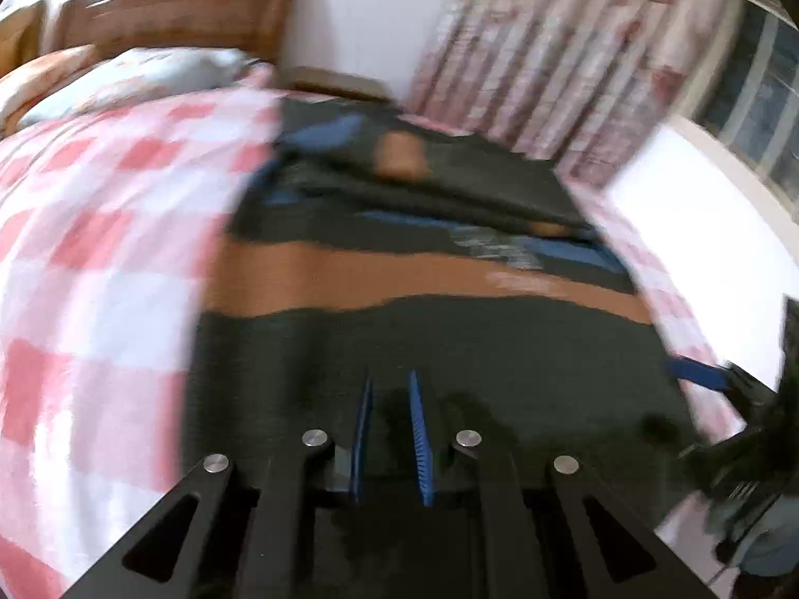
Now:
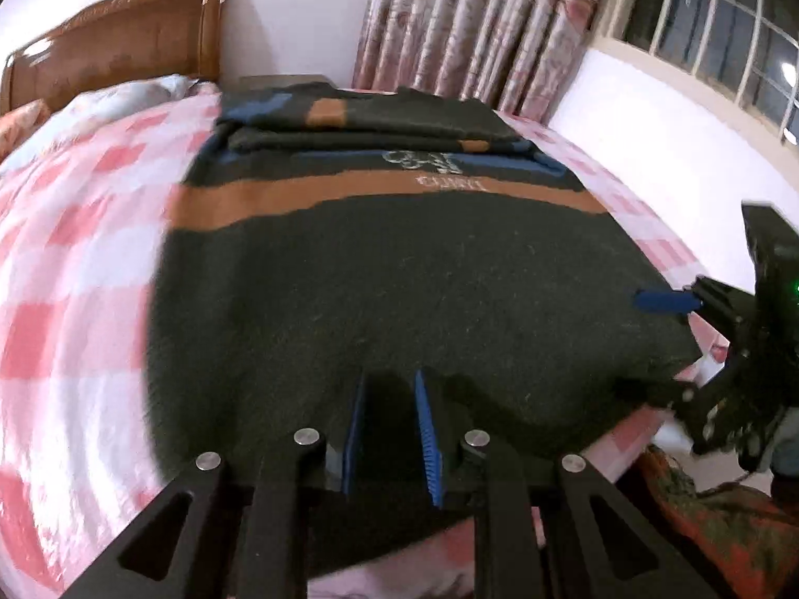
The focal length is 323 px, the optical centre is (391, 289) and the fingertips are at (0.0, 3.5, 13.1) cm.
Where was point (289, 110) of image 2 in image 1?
[357, 146]
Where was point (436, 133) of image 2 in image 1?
[512, 210]
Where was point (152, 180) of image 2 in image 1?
[185, 203]
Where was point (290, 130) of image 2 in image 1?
[353, 173]
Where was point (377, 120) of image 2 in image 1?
[453, 182]
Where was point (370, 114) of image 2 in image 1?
[447, 172]
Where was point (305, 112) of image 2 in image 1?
[374, 151]
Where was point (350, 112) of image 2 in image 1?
[424, 164]
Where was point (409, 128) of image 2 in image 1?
[486, 199]
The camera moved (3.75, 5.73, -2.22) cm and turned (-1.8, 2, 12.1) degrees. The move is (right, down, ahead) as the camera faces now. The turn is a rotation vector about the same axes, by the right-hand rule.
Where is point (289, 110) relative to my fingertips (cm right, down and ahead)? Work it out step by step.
Same point in image 1: (357, 146)
Lens distortion: too large to triangulate
Estimated depth ≈ 26.3 cm
Right of the camera ≈ -9.8 cm
Down from the camera ≈ -17.1 cm
Offset = (right, down, depth) − fingertips = (-9.8, -17.1, 26.3) − (0.0, 3.5, 13.1) = (-9.8, -20.6, 13.2) cm
Would closing now pinch that exact spot? no
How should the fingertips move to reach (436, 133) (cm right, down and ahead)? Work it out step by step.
Same point in image 1: (512, 210)
Lens distortion: too large to triangulate
Estimated depth ≈ 30.5 cm
Right of the camera ≈ 4.6 cm
Down from the camera ≈ -16.2 cm
Offset = (right, down, depth) − fingertips = (4.6, -16.2, 30.5) − (0.0, 3.5, 13.1) = (4.6, -19.7, 17.4) cm
Would closing now pinch that exact spot? no
